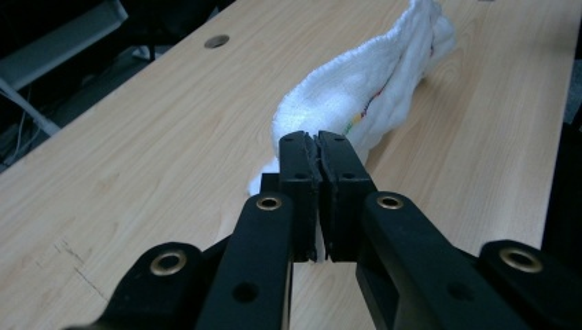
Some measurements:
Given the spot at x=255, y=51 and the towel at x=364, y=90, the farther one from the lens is the spot at x=255, y=51.
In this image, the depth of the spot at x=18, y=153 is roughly 63.4 inches.
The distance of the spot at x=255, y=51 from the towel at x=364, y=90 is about 14.8 inches.
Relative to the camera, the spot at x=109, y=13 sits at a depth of 72.5 inches.
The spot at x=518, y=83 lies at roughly 13.2 inches from the camera.
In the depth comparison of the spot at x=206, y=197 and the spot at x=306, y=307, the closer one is the spot at x=306, y=307.
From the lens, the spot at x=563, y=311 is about 1.9 inches away.
